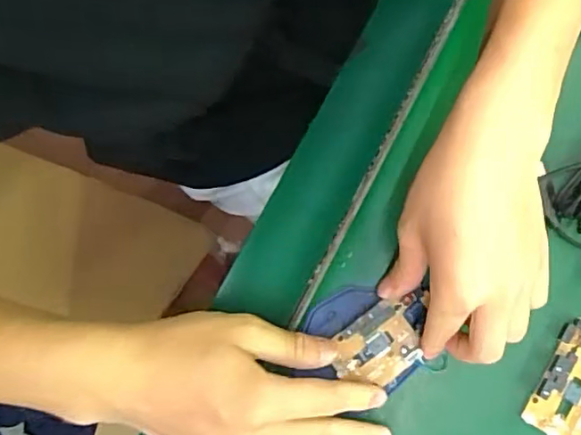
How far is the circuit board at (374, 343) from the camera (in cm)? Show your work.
Edges: (387, 299), (387, 394)
True size ≈ 6.2 cm
Apparent size = 394 - 299 = 95 px
Focal length ≈ 570 px
Depth = focal length · true size / apparent size = 570 · 6.2 / 95 = 37.2 cm
